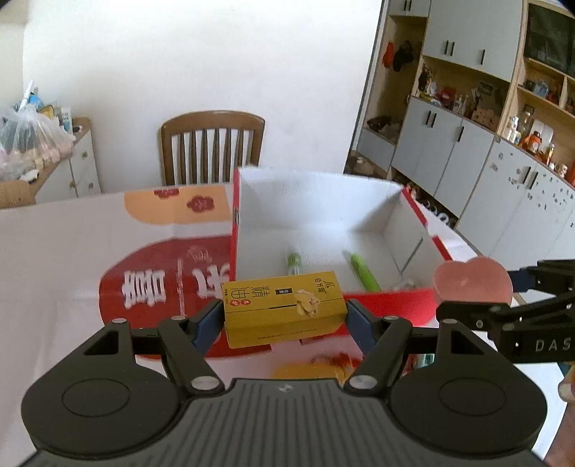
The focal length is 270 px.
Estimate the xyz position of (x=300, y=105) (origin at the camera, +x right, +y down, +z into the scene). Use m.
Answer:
(0.075, -0.628, 1.148)

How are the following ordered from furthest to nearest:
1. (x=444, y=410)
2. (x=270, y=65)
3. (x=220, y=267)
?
(x=270, y=65) → (x=220, y=267) → (x=444, y=410)

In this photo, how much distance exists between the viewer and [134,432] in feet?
0.124

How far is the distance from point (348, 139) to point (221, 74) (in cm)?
75.4

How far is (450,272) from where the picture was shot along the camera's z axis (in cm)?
18.0

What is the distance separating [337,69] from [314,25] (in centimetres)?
25.2

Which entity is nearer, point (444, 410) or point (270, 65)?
point (444, 410)

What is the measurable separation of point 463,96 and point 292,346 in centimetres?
272.7

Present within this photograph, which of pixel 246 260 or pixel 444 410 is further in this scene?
pixel 246 260

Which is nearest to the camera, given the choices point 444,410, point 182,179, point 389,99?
point 444,410

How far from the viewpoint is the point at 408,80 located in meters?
2.391

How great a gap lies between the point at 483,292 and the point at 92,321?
0.412m

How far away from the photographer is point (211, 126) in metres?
1.039

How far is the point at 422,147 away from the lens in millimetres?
2163

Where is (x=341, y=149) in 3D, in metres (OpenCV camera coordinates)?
(0.314, -0.490, 1.392)

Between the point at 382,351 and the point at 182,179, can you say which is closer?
the point at 382,351

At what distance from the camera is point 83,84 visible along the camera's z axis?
71.8cm

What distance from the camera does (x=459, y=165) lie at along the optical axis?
6.015ft

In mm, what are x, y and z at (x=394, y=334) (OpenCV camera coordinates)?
(39, 34, 86)

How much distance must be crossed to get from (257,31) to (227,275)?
102.8 centimetres

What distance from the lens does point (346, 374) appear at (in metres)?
0.243

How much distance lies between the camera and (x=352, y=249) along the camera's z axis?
444mm

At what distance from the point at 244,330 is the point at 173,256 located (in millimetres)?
287
